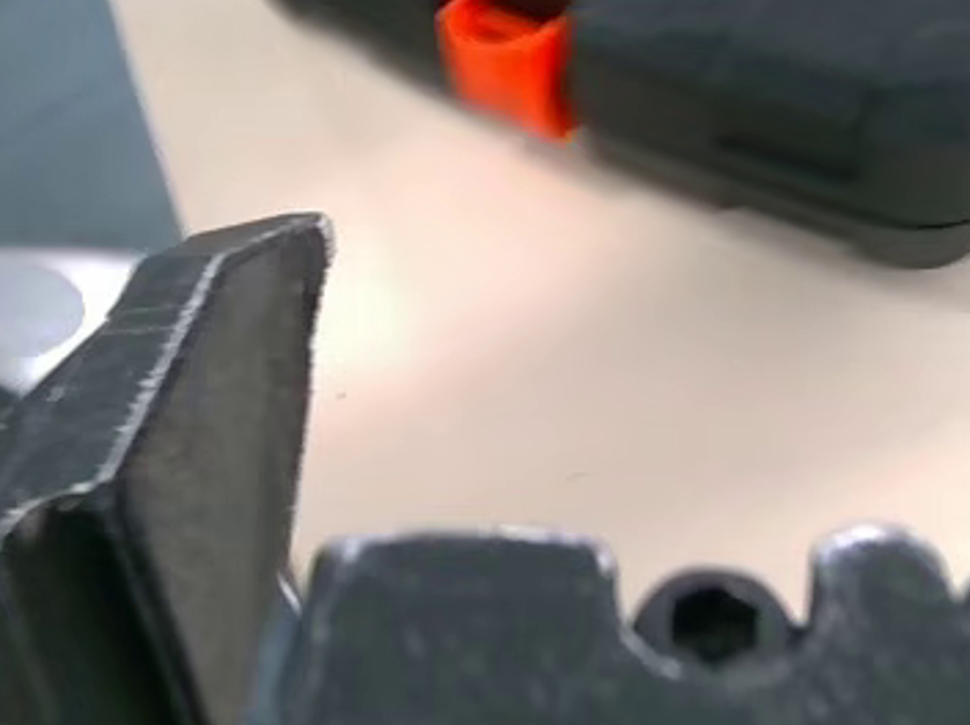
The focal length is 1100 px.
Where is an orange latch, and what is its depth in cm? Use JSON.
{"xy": [504, 53], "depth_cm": 24.1}
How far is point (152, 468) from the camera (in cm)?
6.2
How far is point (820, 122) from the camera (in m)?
0.22
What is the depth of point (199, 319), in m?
0.07
